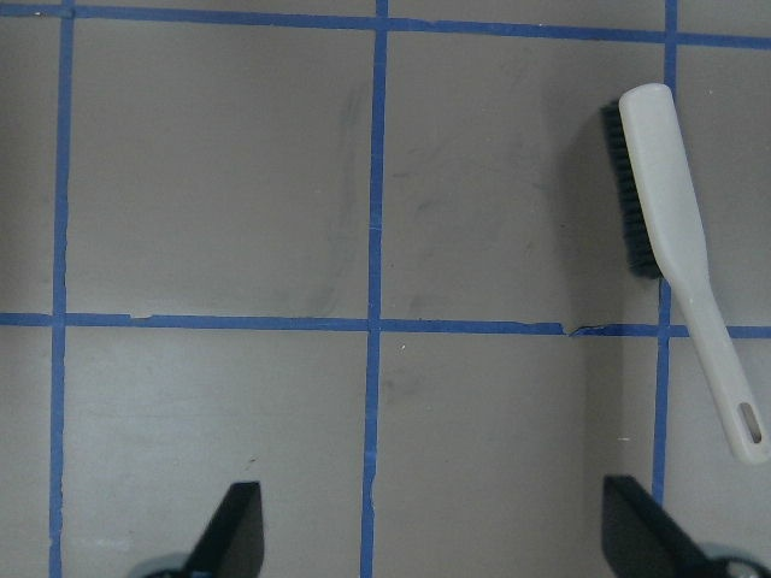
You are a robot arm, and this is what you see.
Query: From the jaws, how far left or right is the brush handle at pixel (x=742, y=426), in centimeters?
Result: 22.1 centimeters to the right
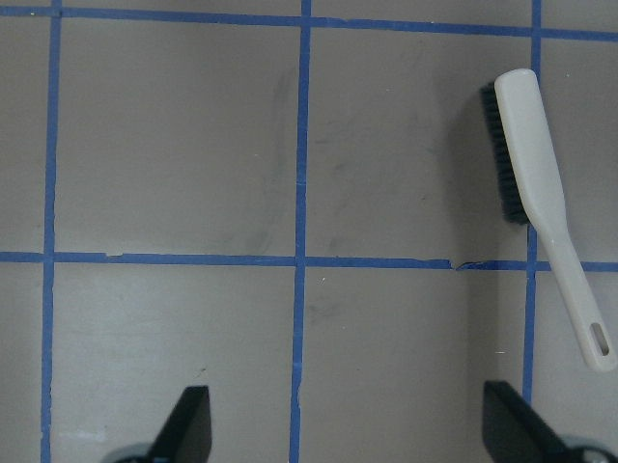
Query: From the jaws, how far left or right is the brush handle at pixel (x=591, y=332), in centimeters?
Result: 22.2 centimeters to the right
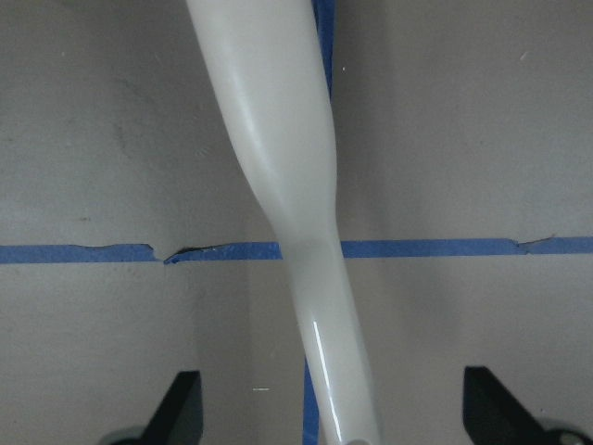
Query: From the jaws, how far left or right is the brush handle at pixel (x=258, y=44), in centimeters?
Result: 2.5 centimeters to the left
